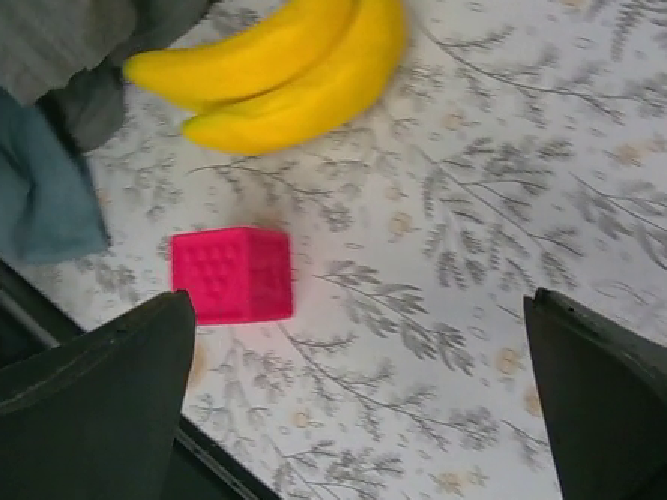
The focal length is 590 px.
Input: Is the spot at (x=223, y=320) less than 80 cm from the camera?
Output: Yes.
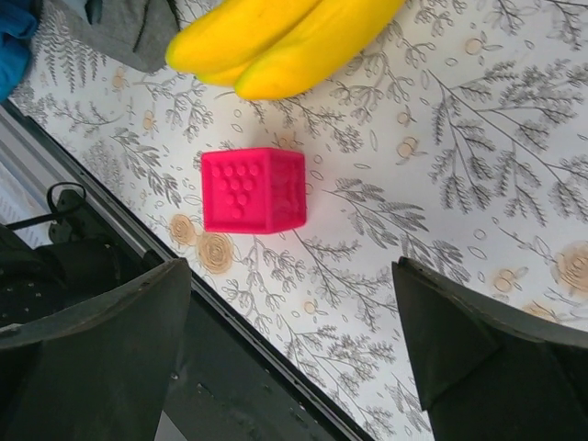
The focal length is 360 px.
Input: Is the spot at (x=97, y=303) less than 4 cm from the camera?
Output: No.
